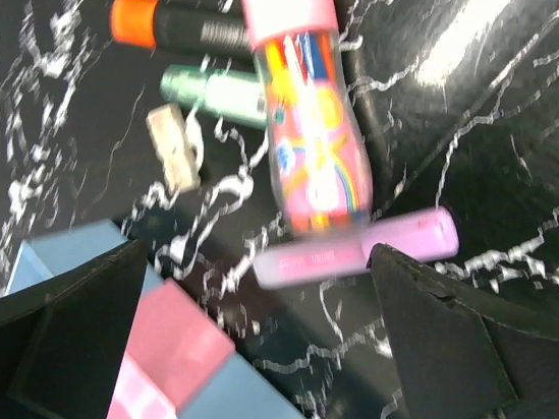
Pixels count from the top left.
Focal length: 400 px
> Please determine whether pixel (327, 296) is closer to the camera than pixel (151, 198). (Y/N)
Y
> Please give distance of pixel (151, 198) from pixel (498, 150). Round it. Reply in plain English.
A straight line from pixel (151, 198) to pixel (498, 150) would be 22 cm long.
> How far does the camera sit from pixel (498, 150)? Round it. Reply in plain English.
From where the picture was taken, pixel (498, 150) is about 19 cm away.
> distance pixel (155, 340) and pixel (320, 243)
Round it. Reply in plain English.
Taking depth into account, pixel (155, 340) and pixel (320, 243) are 12 cm apart.
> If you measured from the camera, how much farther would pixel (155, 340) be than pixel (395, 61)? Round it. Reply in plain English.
The depth of pixel (155, 340) minus the depth of pixel (395, 61) comes out to 5 cm.
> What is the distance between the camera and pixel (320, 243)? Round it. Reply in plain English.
Pixel (320, 243) lies at roughly 23 cm from the camera.
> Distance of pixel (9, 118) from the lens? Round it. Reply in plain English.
Measured from the camera, pixel (9, 118) is 34 cm away.
